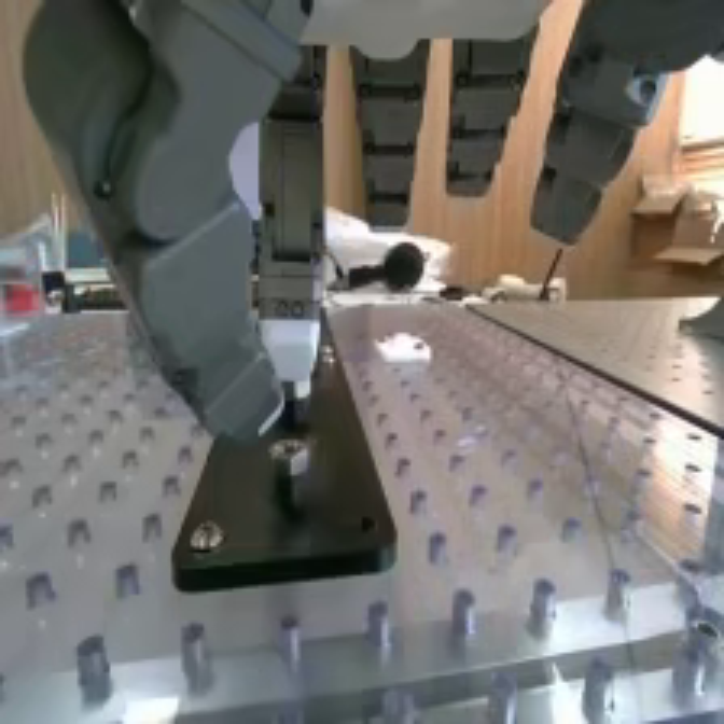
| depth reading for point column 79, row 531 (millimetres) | 152 |
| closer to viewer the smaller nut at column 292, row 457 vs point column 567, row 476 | smaller nut at column 292, row 457 |
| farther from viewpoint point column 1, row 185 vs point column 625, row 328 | point column 1, row 185 |
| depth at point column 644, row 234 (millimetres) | 3037 |
